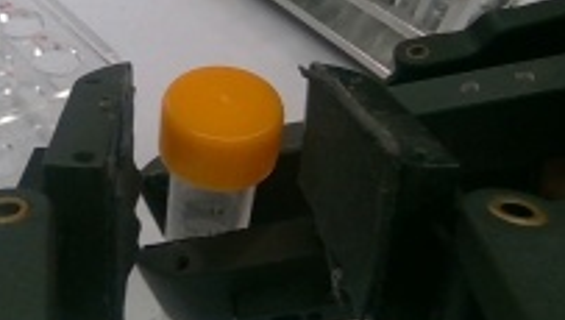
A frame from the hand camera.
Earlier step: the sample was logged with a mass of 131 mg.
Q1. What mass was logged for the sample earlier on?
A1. The sample was logged at 131 mg.

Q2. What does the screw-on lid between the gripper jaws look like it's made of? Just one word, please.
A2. Plastic

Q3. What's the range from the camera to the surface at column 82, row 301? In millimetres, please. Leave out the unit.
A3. 80

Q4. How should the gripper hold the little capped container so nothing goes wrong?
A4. Grip it gently and keep it upright so it doesn't slip or get crushed.

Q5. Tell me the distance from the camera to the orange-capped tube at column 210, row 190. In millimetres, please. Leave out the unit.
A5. 99

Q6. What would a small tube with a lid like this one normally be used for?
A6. Holding small samples or liquids

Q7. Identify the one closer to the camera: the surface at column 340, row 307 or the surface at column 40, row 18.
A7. surface at column 340, row 307

